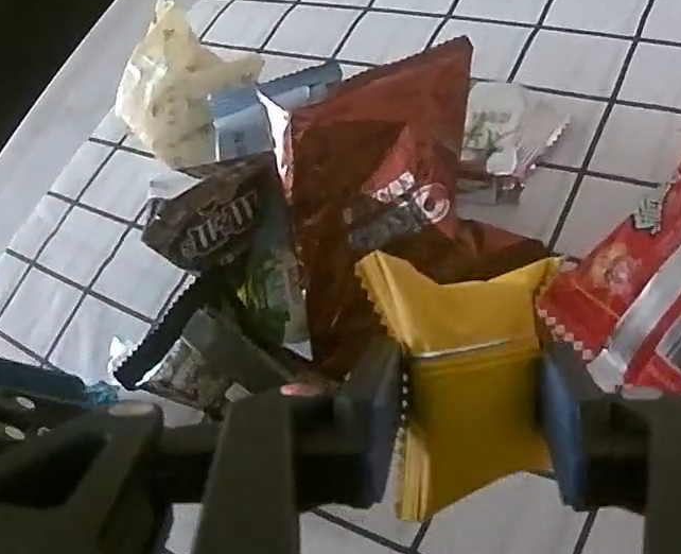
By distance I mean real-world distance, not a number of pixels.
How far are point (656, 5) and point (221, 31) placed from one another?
0.230 m

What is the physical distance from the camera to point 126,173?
0.379 metres

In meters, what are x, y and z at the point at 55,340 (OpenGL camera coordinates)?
(-0.127, -0.030, -0.336)

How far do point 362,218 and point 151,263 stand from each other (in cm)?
12.6

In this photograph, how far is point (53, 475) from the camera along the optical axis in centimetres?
8.5

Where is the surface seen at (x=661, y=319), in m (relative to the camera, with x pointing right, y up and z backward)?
(0.090, -0.014, -0.212)

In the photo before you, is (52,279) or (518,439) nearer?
(518,439)

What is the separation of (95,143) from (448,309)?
1.019ft

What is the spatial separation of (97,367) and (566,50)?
23.9 cm

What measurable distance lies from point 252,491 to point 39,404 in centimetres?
20.6

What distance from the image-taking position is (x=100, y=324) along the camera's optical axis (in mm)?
331

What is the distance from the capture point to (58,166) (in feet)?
1.336

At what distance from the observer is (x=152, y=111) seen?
13.61 inches

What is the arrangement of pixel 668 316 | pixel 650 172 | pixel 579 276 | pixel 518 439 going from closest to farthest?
pixel 518 439 → pixel 668 316 → pixel 579 276 → pixel 650 172

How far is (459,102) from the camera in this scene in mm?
255

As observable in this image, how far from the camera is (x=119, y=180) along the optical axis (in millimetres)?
379

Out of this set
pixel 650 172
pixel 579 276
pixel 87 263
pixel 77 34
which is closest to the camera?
pixel 579 276

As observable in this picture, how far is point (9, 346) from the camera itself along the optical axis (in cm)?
34.5

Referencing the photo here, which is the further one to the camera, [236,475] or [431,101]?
[431,101]

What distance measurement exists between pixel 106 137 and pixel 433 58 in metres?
0.212

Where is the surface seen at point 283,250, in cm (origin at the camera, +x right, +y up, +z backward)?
(-2.0, 0.9, -27.9)

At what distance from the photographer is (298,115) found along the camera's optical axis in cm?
25.9

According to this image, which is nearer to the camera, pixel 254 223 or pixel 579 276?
pixel 579 276
